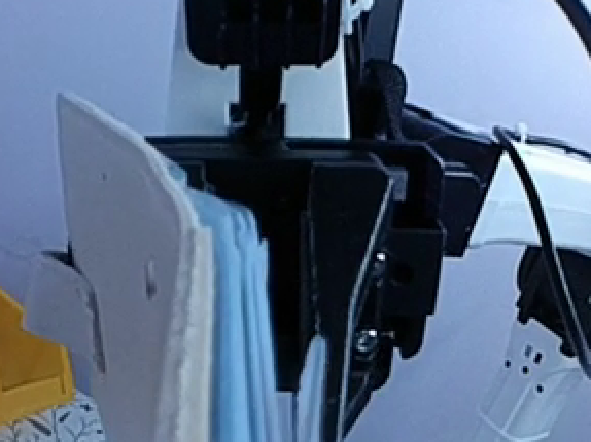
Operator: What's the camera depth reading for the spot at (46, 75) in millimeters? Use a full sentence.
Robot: In camera coordinates, the spot at (46, 75) has a depth of 775mm.
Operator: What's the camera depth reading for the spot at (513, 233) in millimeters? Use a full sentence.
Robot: In camera coordinates, the spot at (513, 233) has a depth of 354mm.
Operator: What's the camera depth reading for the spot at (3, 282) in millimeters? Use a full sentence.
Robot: In camera coordinates, the spot at (3, 282) has a depth of 811mm.
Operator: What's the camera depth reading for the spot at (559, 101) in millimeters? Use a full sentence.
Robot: In camera coordinates, the spot at (559, 101) has a depth of 730mm.
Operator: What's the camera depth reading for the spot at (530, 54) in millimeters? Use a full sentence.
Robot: In camera coordinates, the spot at (530, 54) has a depth of 728mm.
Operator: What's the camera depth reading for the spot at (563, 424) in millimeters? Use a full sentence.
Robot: In camera coordinates, the spot at (563, 424) has a depth of 771mm.
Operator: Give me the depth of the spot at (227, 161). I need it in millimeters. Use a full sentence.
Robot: The camera is separated from the spot at (227, 161) by 170mm.
